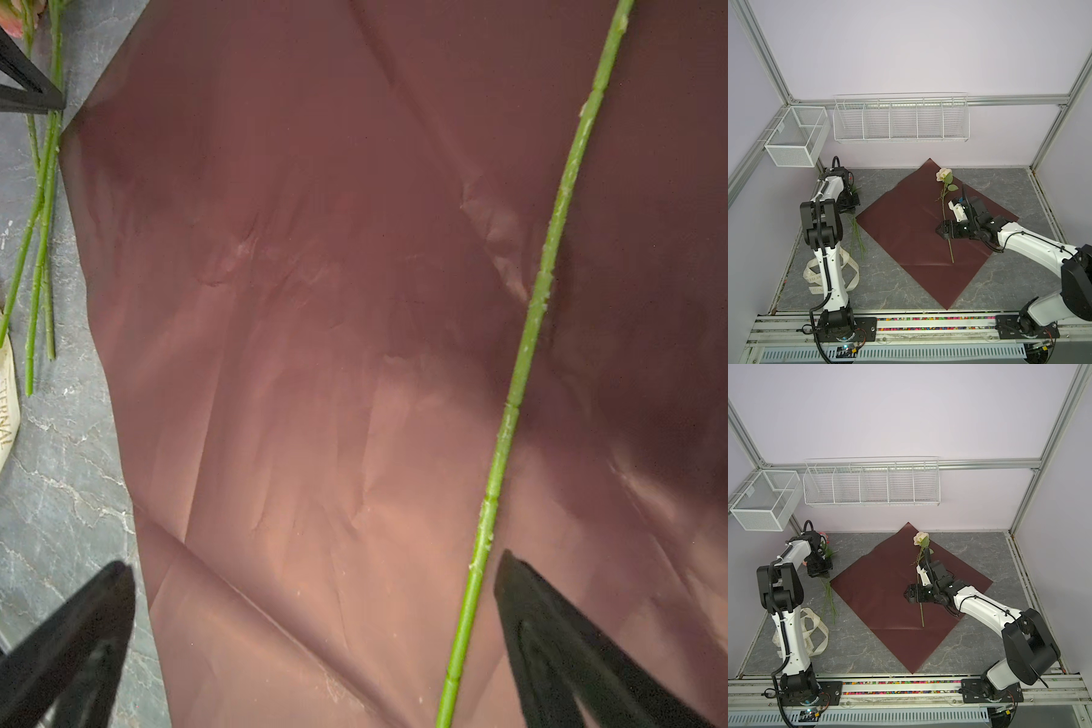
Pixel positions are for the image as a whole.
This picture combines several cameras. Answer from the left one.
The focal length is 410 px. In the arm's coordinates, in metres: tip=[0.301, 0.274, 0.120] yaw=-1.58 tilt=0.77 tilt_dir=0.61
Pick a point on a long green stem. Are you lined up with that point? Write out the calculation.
Long green stem: at (540, 296)
Spot straight below the gripper: (423, 498)
Error right in the image ≈ 0.052 m
Error up in the image ≈ 0.081 m
Image right, in the arm's axes = (cos(yaw), sin(yaw)) = (cos(-1.58), sin(-1.58)) = (-0.009, -1.000)
Image up, in the arm's axes = (-sin(yaw), cos(yaw)) = (1.000, -0.009)
Move = error right × image right + error up × image up = 0.052 × (-0.009, -1.000) + 0.081 × (1.000, -0.009) = (0.081, -0.053) m
Target = tip + move = (0.301, 0.274) + (0.081, -0.053) = (0.382, 0.221) m
Distance to move = √(0.081² + (-0.053)²) = 0.097 m
Lined up (within 0.02 m)? 0.097 ≥ 0.02, so no
